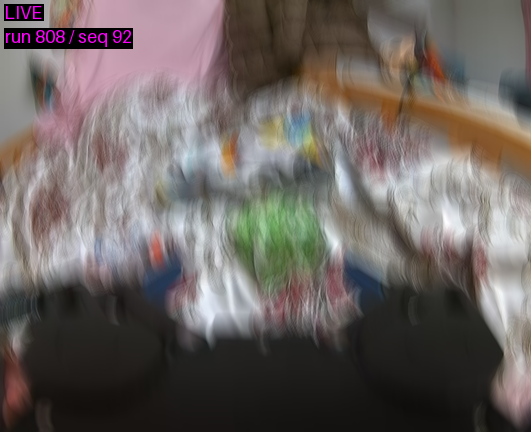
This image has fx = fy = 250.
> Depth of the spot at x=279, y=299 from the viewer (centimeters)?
28.1 cm
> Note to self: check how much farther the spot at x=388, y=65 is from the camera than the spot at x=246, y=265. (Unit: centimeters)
28.1 cm
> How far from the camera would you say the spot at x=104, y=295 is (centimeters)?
7.4 cm
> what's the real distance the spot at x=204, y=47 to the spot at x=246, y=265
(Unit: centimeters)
126.3 cm
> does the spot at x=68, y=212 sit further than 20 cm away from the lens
Yes
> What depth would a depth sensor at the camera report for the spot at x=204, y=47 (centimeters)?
112.2 cm
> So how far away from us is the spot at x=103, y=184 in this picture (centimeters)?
57.0 cm
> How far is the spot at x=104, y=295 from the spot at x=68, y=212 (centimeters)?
54.4 cm
